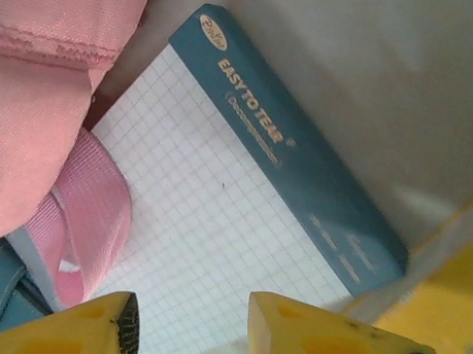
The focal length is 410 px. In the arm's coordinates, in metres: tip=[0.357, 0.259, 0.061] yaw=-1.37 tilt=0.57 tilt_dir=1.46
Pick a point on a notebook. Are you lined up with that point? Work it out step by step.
Notebook: at (247, 205)
Spot straight below the gripper: (259, 240)
Offset right in the image ≈ -0.004 m
Offset up in the image ≈ 0.012 m
Image right, in the arm's axes = (cos(yaw), sin(yaw)) = (cos(-1.37), sin(-1.37)) = (0.199, -0.980)
Image up, in the arm's axes = (-sin(yaw), cos(yaw)) = (0.980, 0.199)
Move = offset right × image right + offset up × image up = -0.004 × (0.199, -0.980) + 0.012 × (0.980, 0.199) = (0.011, 0.006) m
Goal = tip + move = (0.357, 0.259) + (0.011, 0.006) = (0.368, 0.265) m
Distance to move = √(0.011² + 0.006²) = 0.013 m
Lined up (within 0.02 m)? 0.013 < 0.02, so yes
